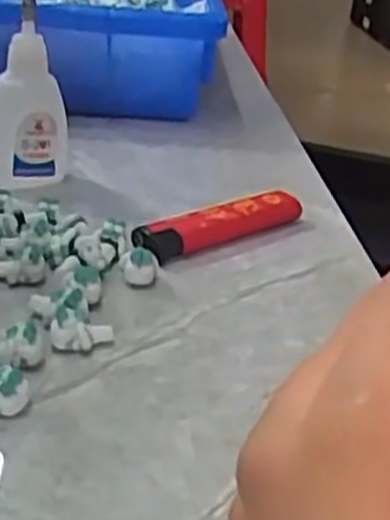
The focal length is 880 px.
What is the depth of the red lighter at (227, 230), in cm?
35.7
